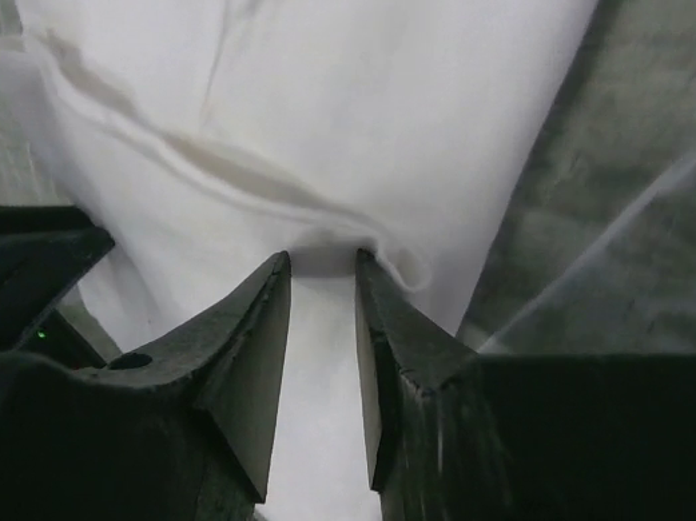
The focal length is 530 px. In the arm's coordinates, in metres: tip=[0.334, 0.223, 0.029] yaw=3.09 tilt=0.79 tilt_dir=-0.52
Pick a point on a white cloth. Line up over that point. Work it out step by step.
White cloth: at (254, 70)
Where the gripper would land: (339, 253)
Error right in the picture ≈ -0.032 m
Error up in the picture ≈ 0.047 m
Picture right, in the arm's axes = (cos(yaw), sin(yaw)) = (cos(3.09), sin(3.09)) = (-0.999, 0.052)
Picture up, in the arm's axes = (-sin(yaw), cos(yaw)) = (-0.052, -0.999)
Move = error right × picture right + error up × picture up = -0.032 × (-0.999, 0.052) + 0.047 × (-0.052, -0.999) = (0.030, -0.049) m
Target = tip + move = (0.334, 0.223) + (0.030, -0.049) = (0.364, 0.174) m
Distance to move = √(0.030² + (-0.049)²) = 0.057 m
Lined up before moving (within 0.02 m)? 0.057 ≥ 0.02, so no
